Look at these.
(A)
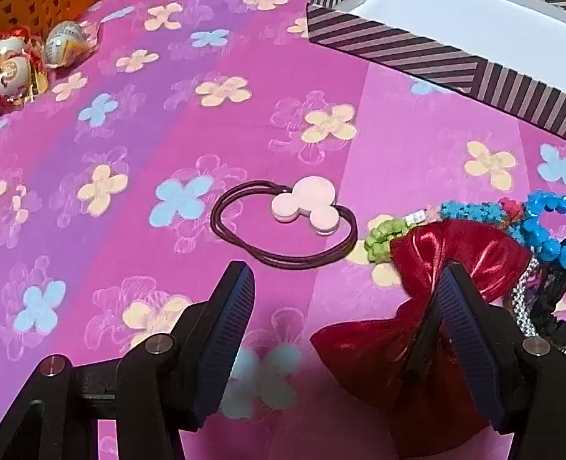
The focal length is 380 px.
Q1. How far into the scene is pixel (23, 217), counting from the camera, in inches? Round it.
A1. 9 inches.

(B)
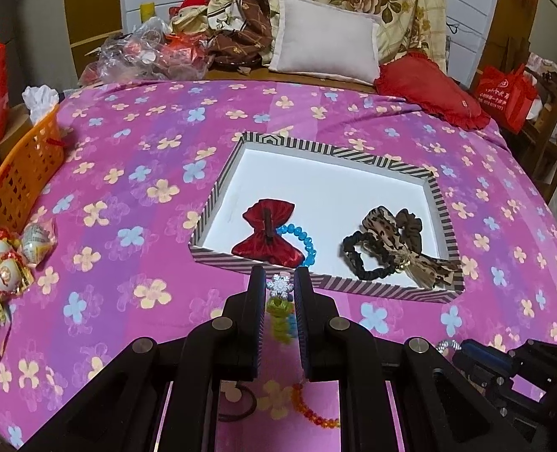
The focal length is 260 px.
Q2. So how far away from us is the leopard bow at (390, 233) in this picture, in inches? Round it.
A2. 12 inches.

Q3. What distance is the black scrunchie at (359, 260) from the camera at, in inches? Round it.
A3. 11 inches.

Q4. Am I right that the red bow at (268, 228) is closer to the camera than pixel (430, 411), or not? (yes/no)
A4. No.

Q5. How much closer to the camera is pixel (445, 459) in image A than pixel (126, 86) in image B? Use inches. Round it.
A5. 18 inches.

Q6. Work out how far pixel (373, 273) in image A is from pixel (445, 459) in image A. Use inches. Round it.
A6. 4 inches.

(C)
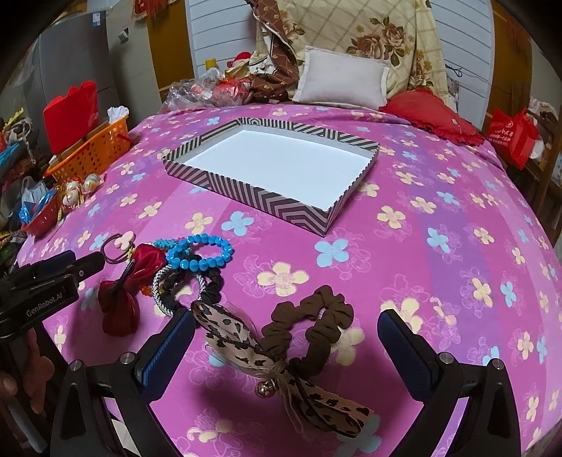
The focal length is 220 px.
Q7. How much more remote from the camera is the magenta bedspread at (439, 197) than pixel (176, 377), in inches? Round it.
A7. 5 inches.

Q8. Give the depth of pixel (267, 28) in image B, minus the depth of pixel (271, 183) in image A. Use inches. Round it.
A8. 20 inches.

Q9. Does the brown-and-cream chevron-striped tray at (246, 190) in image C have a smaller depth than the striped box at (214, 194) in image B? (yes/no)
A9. Yes.

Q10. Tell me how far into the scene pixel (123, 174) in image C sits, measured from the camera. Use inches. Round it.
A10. 16 inches.

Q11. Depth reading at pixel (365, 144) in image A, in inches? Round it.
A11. 9 inches.

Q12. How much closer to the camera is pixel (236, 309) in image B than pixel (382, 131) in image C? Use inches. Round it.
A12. 15 inches.

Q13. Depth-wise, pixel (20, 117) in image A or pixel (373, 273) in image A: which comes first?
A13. Pixel (373, 273) in image A.

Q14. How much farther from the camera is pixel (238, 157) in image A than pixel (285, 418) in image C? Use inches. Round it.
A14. 4 inches.

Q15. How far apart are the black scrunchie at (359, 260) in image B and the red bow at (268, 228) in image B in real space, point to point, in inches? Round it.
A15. 4 inches.

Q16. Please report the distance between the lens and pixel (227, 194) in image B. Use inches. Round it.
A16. 14 inches.

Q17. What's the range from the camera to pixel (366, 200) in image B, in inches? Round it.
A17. 15 inches.

